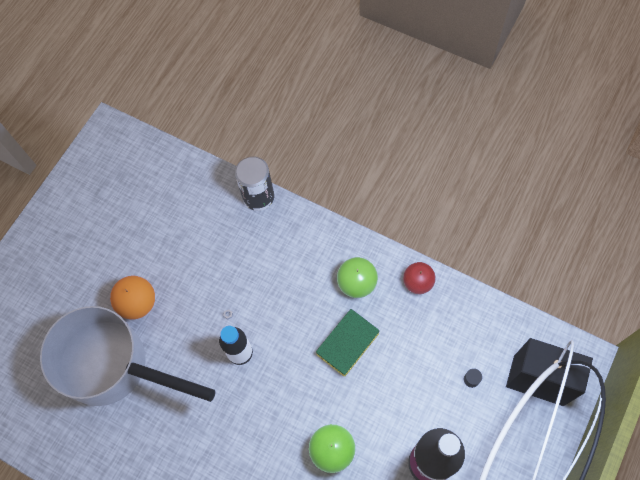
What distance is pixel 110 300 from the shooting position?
144.4 centimetres

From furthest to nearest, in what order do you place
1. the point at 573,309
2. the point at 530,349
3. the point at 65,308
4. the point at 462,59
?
the point at 462,59 > the point at 573,309 > the point at 65,308 > the point at 530,349

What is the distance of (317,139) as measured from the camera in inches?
96.02

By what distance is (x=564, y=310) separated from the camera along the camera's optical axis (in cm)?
220.3

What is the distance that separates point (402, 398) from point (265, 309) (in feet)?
1.03

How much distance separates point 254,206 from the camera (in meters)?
1.53

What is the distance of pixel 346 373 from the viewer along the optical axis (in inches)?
55.56

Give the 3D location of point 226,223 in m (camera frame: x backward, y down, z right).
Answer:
(-1.551, -0.034, -0.191)

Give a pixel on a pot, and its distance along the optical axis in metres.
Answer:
(101,359), 1.453 metres

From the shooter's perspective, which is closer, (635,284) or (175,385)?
(175,385)

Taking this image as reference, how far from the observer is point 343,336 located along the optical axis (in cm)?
142.9

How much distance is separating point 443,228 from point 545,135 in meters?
0.47

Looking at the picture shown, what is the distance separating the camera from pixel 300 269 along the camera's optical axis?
4.948 ft

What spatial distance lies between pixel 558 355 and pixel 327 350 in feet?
1.36

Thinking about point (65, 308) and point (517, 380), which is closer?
point (517, 380)

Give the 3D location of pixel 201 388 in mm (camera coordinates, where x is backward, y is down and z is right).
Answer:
(-1308, 256, -205)

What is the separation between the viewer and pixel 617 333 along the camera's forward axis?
2172mm

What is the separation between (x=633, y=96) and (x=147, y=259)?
5.649ft

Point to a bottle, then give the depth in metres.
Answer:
(437, 455), 1.133 metres
